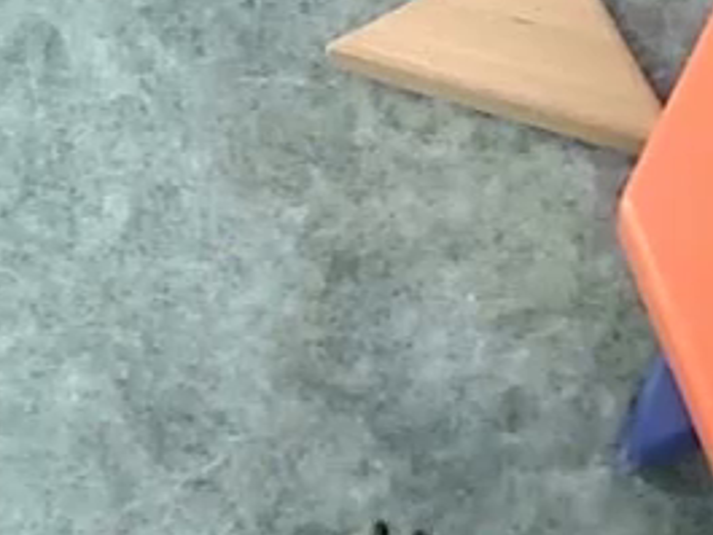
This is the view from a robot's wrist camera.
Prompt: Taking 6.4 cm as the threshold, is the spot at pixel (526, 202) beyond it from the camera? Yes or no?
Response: Yes

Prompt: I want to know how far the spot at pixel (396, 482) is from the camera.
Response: Roughly 13.8 cm

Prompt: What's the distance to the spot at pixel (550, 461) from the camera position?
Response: Roughly 13.7 cm

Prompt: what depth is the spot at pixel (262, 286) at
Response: Roughly 14.5 cm

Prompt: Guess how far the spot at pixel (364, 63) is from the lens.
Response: Roughly 14.8 cm

